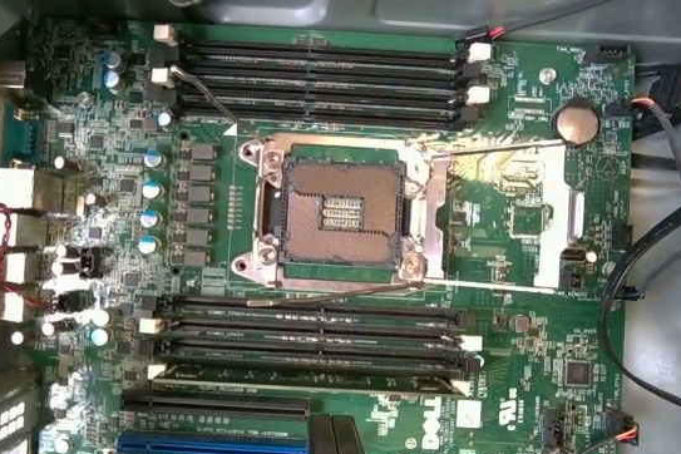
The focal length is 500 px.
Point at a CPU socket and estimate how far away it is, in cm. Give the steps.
Position in the image: (326, 210)
Endpoints: (255, 209), (436, 219)
Size in pixels = sqrt((436 - 255)^2 + (219 - 209)^2) = 181 px
Real size: about 8.6 cm
Distance from the camera = focal length * real size / size in pixels = 500 * 8.6 / 181 = 23.8 cm
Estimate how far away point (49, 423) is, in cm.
24.2
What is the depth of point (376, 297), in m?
0.24
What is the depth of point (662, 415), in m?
0.25
